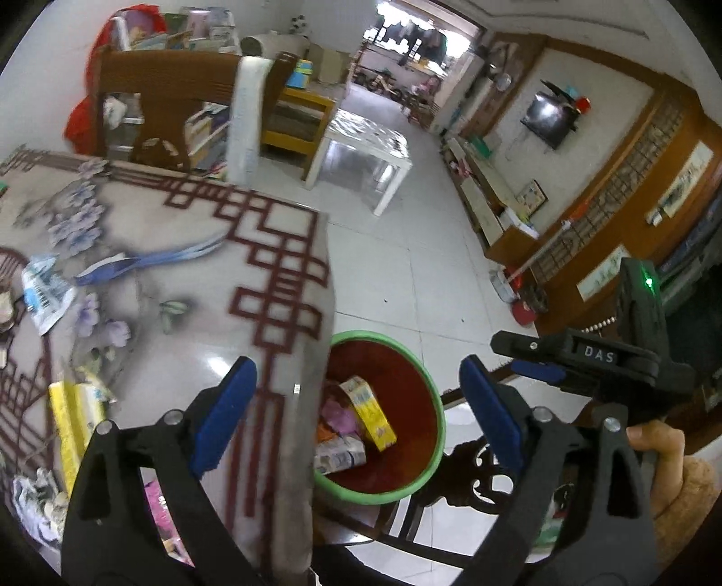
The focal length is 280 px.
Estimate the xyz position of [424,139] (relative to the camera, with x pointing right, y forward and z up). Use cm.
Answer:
(95.7, 357.7, 208.4)

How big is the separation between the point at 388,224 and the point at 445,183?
1380 mm

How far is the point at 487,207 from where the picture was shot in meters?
2.22

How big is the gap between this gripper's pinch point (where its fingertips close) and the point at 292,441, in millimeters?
149

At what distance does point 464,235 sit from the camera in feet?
7.19

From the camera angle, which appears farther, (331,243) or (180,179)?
(331,243)

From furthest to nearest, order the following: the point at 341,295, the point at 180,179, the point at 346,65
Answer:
the point at 346,65 > the point at 341,295 > the point at 180,179

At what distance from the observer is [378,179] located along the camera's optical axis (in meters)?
2.13

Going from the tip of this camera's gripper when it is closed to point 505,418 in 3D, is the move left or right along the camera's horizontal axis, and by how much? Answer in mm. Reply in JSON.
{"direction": "right", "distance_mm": 47}

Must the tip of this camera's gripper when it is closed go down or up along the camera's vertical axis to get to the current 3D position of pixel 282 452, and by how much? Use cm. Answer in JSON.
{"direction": "down", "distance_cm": 11.5}

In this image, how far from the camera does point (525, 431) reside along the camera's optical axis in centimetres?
6.5

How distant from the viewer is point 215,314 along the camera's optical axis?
25.8 cm

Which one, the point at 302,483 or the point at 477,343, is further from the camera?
the point at 477,343

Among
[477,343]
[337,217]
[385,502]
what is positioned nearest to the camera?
[385,502]

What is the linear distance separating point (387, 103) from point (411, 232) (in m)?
3.88

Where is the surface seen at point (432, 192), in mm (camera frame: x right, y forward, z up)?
(691, 2453, 848)

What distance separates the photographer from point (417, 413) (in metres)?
0.42

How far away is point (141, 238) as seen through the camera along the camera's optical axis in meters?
0.27

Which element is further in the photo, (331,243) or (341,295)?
(331,243)

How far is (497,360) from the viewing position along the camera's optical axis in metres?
1.45

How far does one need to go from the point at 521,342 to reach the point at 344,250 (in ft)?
4.44

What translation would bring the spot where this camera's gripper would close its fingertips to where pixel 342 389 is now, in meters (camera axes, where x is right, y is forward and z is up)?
(-0.026, 0.294, -0.137)

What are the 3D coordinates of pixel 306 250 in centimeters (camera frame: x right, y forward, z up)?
(-6.8, 35.6, 4.3)

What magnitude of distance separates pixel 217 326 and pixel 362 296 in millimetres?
1113

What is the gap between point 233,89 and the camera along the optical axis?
0.30 m

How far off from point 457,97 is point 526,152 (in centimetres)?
205.5

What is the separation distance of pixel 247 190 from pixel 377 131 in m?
1.63
